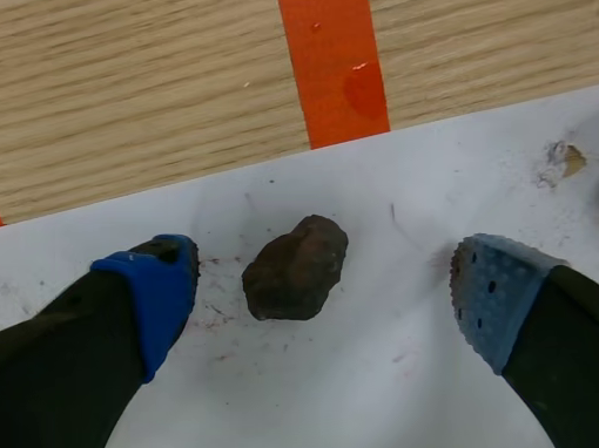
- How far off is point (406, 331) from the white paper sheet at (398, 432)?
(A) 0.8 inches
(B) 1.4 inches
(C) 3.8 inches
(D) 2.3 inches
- (B)
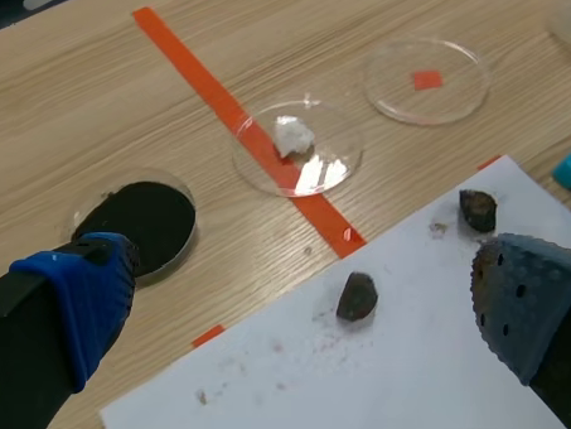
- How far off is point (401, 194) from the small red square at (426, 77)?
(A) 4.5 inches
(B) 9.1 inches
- (A)
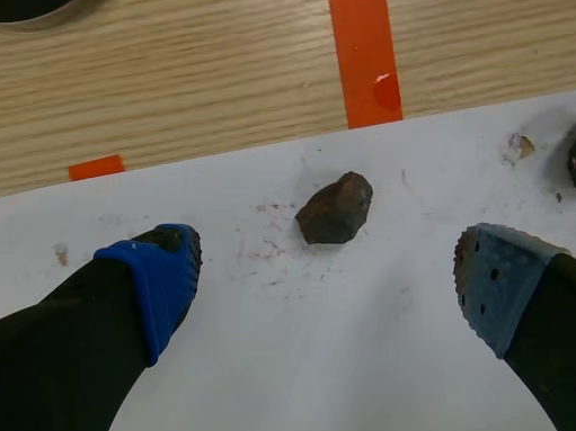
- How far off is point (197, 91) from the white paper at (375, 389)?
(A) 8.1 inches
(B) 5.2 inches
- (B)
